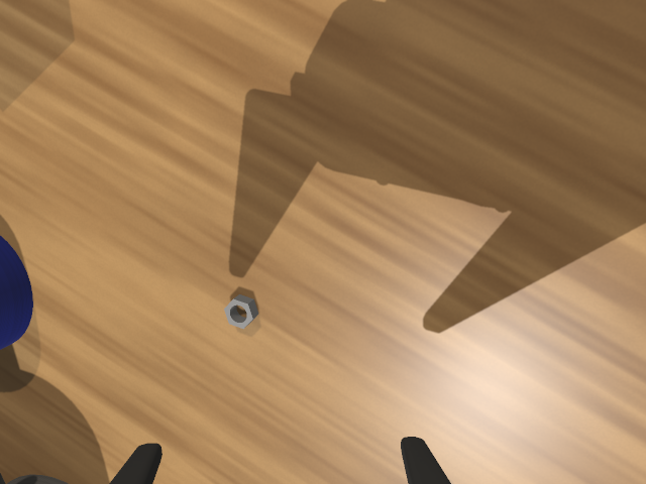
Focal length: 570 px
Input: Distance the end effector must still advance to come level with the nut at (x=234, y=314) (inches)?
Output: Approximately 2.2 inches
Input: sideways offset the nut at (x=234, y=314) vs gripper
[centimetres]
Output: Left: 1.9 centimetres
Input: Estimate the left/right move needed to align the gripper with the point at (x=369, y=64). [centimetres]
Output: Right: 2.5 centimetres
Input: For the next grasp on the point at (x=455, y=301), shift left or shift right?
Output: Right
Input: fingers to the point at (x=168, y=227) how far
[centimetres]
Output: Approximately 8.9 centimetres
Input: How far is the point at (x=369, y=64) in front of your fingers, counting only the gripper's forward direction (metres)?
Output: Approximately 0.048 metres
